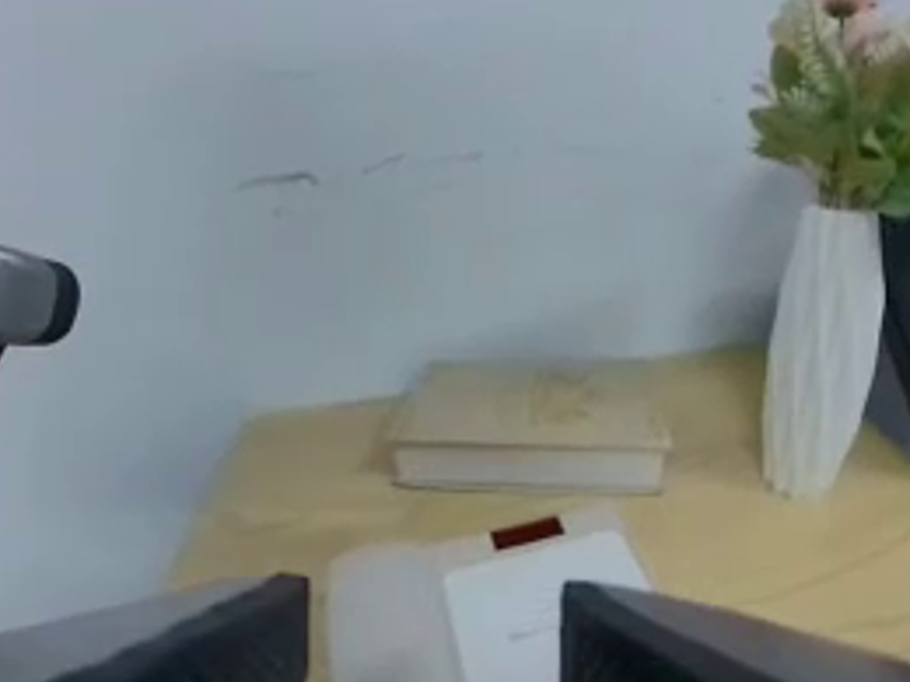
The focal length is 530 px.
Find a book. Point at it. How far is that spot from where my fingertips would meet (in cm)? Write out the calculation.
Where the fingertips would meet: pixel (401, 567), depth ≈ 10.7 cm
Book: pixel (505, 428), depth ≈ 42.1 cm
Ahead = object depth − fingertip depth = 42.1 − 10.7 = 31.4 cm
Right of the fingertips ≈ 6.5 cm
Down from the fingertips ≈ 3.6 cm
Distance = √(ahead² + right² + down²) = √(31.4² + 6.5² + 3.6²) = 32.3 cm
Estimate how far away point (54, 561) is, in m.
0.661
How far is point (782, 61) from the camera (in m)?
0.281
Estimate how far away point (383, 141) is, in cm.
51.0
